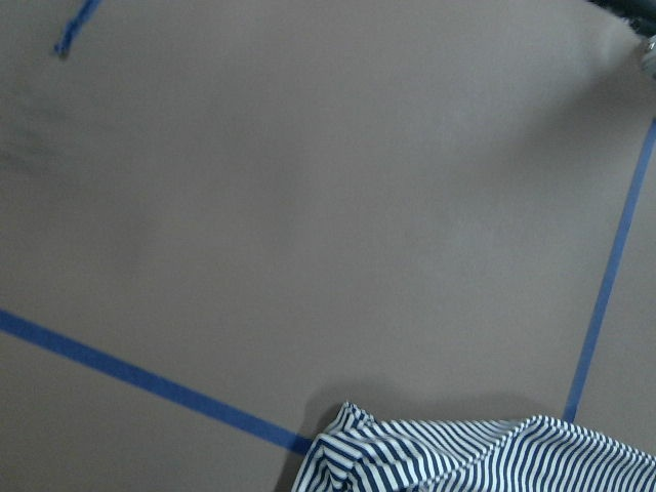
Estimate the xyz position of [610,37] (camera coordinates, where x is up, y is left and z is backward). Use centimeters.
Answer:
(17.4, -23.1, -38.9)

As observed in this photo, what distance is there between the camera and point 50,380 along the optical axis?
0.248m

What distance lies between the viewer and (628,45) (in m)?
0.393

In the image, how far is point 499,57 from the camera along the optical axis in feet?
1.165

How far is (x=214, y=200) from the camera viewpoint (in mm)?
284

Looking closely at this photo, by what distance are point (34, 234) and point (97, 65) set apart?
4.08 inches

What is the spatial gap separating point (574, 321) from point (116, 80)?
0.343 metres

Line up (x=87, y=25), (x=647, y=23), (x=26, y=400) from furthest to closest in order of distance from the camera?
1. (x=647, y=23)
2. (x=87, y=25)
3. (x=26, y=400)

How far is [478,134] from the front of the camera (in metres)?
0.342

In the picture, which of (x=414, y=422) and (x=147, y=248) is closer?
(x=147, y=248)

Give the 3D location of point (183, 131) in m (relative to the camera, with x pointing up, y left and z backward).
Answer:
(0.070, 0.086, -0.284)

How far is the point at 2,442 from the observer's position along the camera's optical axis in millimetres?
239

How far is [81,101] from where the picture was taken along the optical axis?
0.887ft

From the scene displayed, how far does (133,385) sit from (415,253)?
18.7cm

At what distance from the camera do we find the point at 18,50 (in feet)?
0.868

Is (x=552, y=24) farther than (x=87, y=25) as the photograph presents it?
Yes

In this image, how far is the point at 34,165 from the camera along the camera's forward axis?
259mm

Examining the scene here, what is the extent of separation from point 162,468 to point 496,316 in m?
0.228

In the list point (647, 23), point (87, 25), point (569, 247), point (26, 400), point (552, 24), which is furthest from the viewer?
point (647, 23)

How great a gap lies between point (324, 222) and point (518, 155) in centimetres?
15.8

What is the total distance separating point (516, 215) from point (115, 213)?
264 mm

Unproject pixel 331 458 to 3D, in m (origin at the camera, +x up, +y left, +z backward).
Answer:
(-0.116, -0.002, -0.264)

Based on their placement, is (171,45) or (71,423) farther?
(171,45)
